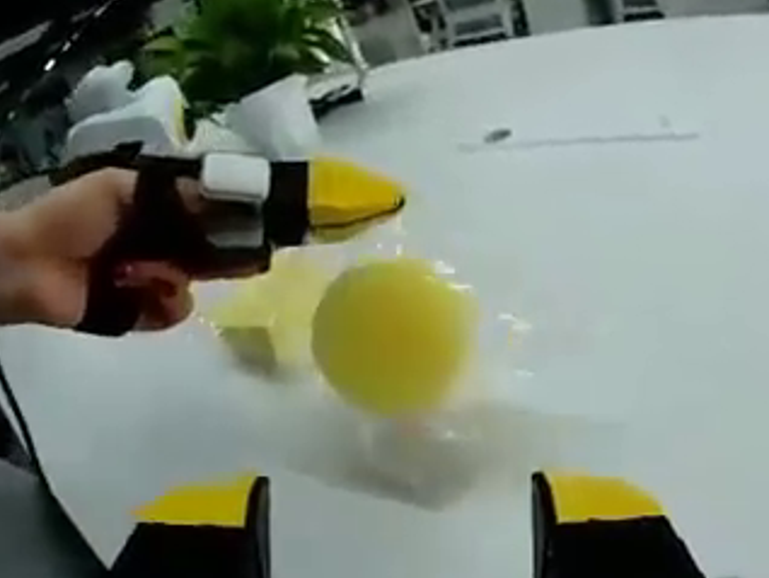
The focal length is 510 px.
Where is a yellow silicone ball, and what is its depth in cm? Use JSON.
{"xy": [392, 330], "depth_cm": 23.1}
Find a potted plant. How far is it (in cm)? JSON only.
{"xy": [243, 56], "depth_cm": 76.7}
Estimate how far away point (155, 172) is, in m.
0.222
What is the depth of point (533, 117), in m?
0.642
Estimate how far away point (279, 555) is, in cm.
24.0
